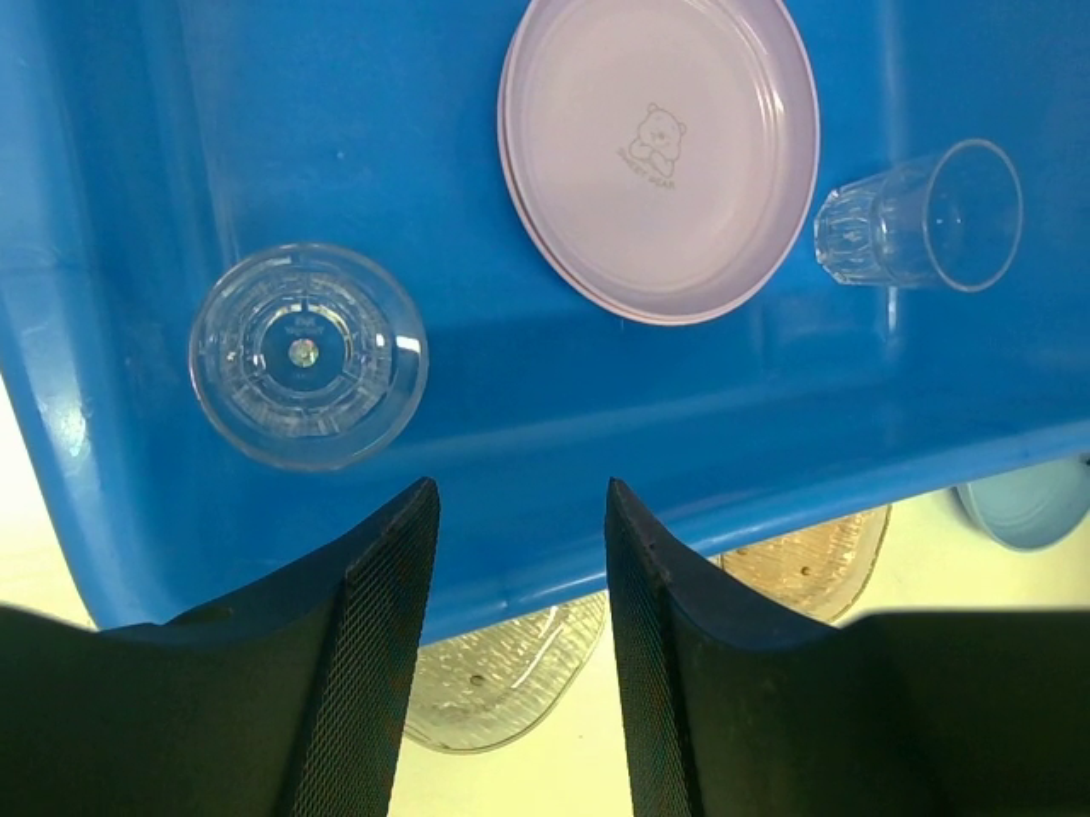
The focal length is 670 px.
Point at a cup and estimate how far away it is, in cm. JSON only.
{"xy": [925, 237], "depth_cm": 36.8}
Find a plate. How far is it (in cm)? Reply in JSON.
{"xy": [659, 118], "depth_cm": 36.8}
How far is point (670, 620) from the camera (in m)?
0.077
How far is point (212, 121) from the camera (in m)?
0.297
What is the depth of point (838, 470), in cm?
29.4
